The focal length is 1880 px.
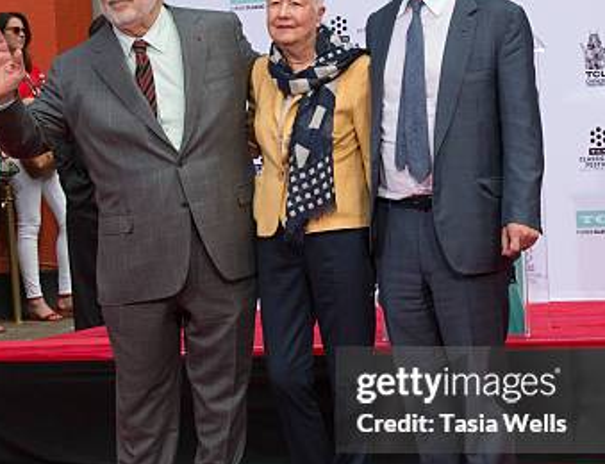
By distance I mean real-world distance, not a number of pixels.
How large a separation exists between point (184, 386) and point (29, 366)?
53 centimetres

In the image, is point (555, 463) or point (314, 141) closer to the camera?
point (314, 141)

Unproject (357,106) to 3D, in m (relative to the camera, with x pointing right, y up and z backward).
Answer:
(0.13, 0.30, -4.45)

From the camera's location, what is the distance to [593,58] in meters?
7.54

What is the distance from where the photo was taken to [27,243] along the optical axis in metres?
9.82

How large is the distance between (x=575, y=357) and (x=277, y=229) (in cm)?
147

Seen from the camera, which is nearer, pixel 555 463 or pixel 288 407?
pixel 288 407

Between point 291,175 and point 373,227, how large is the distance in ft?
0.76

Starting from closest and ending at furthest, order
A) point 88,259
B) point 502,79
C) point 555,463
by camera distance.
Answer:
point 502,79 < point 555,463 < point 88,259

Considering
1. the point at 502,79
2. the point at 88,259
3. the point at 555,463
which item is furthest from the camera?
the point at 88,259

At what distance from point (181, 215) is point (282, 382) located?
0.49 meters

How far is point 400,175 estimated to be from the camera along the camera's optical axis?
14.4ft

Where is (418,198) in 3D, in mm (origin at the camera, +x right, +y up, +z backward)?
(270, 77, -4385)

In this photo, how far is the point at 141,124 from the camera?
439 centimetres

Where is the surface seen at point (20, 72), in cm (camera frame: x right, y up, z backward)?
(-63, 36, -419)

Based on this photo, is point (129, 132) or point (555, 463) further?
point (555, 463)

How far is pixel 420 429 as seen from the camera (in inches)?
178

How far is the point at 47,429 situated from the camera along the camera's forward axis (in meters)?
6.02

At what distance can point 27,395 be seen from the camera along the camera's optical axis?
603 centimetres

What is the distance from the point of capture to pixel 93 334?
6377 millimetres

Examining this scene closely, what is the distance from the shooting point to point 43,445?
602cm

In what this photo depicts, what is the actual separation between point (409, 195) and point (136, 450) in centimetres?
90

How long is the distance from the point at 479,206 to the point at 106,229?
0.89 metres
